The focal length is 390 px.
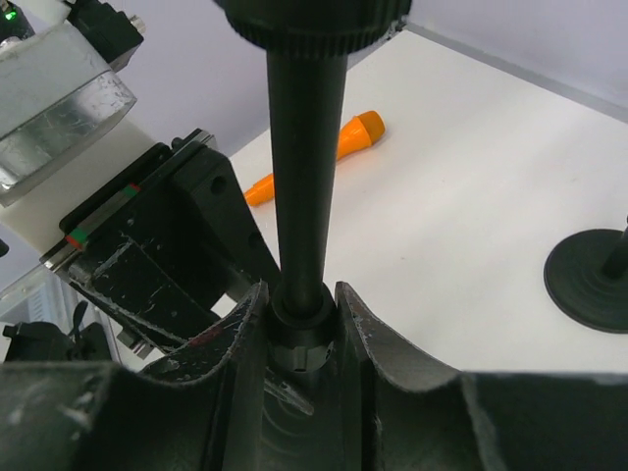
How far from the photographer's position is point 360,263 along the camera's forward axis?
0.486m

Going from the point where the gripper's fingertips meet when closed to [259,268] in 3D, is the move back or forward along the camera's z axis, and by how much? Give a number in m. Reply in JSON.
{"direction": "forward", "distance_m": 0.022}

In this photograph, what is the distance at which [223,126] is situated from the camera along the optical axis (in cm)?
71.7

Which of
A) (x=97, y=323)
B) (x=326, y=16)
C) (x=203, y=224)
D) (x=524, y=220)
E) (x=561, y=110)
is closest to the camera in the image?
(x=326, y=16)

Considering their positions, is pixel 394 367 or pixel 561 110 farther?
pixel 561 110

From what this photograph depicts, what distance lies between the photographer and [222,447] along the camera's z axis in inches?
2.47

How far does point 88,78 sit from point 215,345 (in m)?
0.071

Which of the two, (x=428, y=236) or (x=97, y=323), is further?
(x=97, y=323)

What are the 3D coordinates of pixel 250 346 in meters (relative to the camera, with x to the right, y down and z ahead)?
(-0.015, 0.025, 0.090)

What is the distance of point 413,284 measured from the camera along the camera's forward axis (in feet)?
1.474

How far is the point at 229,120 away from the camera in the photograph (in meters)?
0.718

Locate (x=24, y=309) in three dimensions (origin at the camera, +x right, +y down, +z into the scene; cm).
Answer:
(-49.3, 12.0, 64.6)

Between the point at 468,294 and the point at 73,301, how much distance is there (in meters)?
0.592

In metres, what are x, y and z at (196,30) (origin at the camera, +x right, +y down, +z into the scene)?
(-0.183, -0.325, 0.596)

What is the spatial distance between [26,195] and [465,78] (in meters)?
0.625

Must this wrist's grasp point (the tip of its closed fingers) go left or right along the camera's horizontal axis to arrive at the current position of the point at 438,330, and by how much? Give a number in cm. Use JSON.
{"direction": "right", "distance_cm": 13.7}

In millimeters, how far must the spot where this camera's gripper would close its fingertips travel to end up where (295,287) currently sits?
40

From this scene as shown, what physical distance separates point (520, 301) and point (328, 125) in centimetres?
40.5

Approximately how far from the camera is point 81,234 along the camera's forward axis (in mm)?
128

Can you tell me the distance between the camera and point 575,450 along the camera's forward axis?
3.0 centimetres

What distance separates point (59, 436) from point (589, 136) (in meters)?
0.590

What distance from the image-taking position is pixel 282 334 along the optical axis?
121 millimetres

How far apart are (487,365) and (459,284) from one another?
9.1 centimetres

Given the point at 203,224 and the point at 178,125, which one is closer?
the point at 203,224

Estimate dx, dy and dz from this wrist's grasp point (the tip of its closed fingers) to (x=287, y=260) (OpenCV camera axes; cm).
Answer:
(-0.3, -1.4, -4.7)

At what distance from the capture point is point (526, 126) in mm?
512

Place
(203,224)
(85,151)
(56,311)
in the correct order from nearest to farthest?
(85,151) < (203,224) < (56,311)
